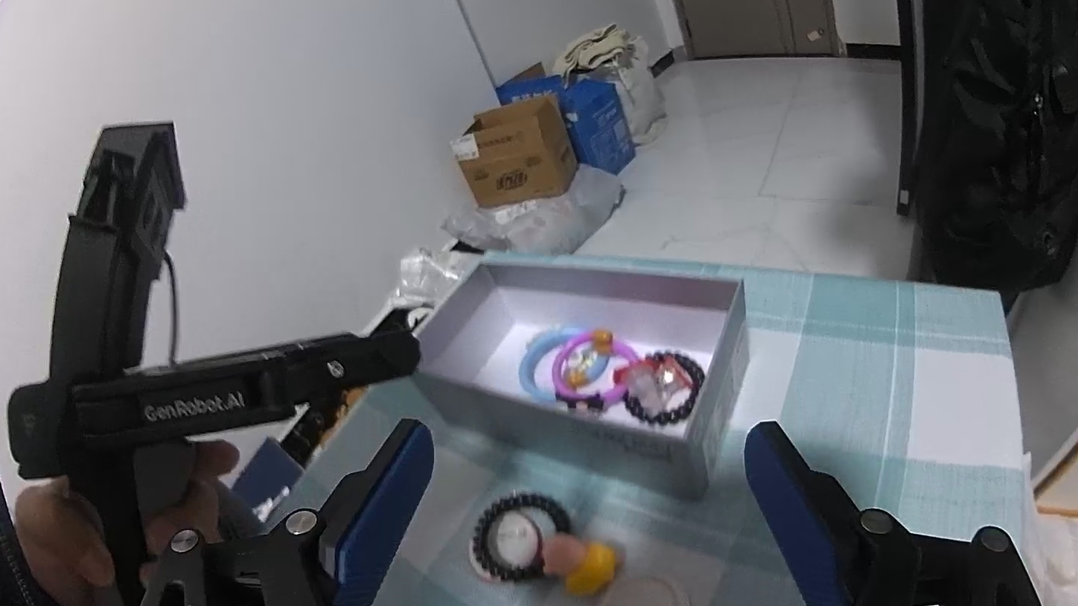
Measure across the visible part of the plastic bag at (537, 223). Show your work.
Actual size ~ 42.5 cm
Edges: (475, 247), (622, 191)
Apparent size = sqrt((622 - 475)**2 + (247 - 191)**2) = 157 px
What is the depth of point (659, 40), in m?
2.130
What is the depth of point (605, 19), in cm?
170.6
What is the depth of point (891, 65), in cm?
161.6
